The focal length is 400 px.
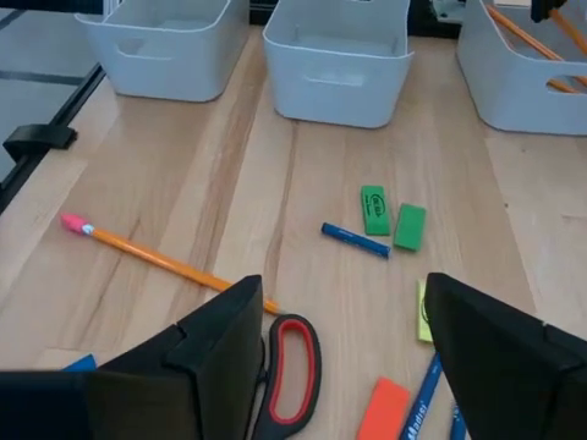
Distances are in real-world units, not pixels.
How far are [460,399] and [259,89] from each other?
41.1cm

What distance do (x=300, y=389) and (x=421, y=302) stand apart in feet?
0.34

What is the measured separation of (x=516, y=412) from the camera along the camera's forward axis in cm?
6.6

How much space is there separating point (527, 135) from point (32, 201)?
47.1 centimetres

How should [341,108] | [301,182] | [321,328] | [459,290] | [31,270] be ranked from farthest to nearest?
[341,108] → [301,182] → [31,270] → [321,328] → [459,290]

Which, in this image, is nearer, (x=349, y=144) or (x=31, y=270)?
(x=31, y=270)

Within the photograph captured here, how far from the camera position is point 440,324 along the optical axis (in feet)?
0.31

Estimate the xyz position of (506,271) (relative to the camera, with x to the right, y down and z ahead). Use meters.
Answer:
(0.162, 0.039, 0.294)

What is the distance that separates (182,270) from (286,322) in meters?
0.09

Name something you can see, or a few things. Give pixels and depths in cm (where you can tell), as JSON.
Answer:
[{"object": "yellow eraser", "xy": [423, 311]}, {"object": "pink-tipped pencil", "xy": [163, 259], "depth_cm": 29.2}, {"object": "blue pen", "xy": [355, 240], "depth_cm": 30.5}, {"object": "orange-red eraser", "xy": [383, 410], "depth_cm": 22.8}]

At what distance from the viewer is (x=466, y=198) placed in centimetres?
34.1

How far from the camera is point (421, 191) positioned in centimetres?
34.7

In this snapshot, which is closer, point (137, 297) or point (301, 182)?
point (137, 297)

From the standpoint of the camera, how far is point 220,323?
0.246 feet

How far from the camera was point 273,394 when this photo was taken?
0.23m

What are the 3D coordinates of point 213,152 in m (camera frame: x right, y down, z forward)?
(-0.075, -0.064, 0.377)

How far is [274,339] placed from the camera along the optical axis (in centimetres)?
25.2

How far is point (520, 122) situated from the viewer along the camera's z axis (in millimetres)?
385
